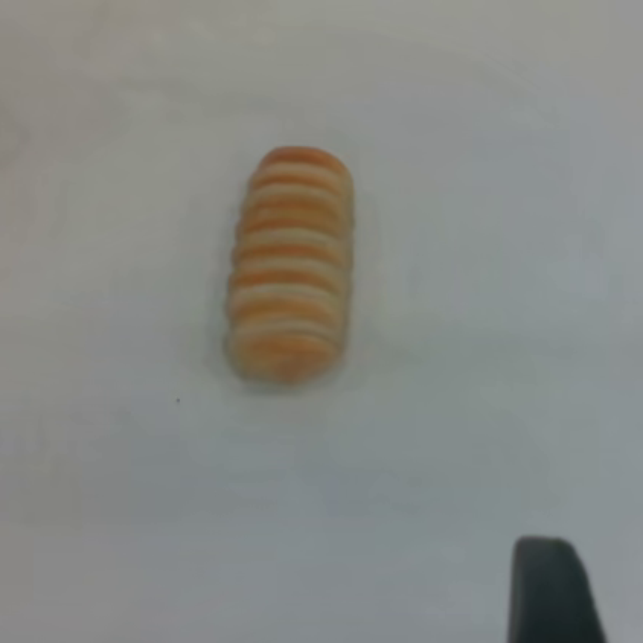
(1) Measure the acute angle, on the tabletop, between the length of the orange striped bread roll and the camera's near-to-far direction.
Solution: around 1°
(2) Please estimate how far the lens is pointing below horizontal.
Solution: around 56°
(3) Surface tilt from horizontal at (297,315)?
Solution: around 8°
